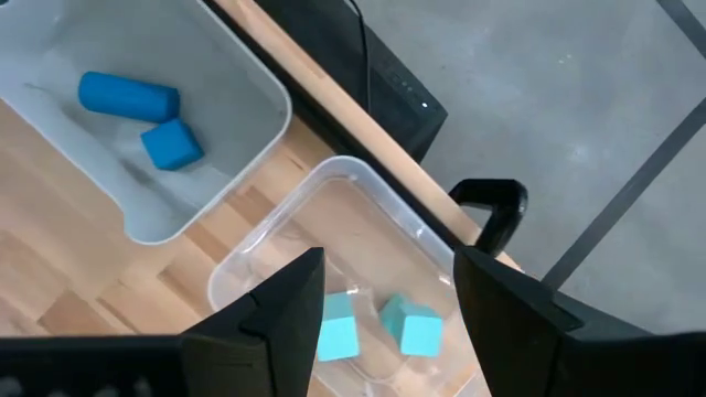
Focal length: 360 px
How far apart are the fingertips and the blue block at (116, 95)? A rough figure will do. Reply in plain English. The blue block at (116, 95) is 11 inches away.
Relative to the TCP, is the teal cube at (339, 346) off to the right? Yes or no? No.
what's the forward distance to the teal cube at (339, 346) from the fingertips along the approach axis
A rough figure will do. Reply in plain English. About 4 inches.
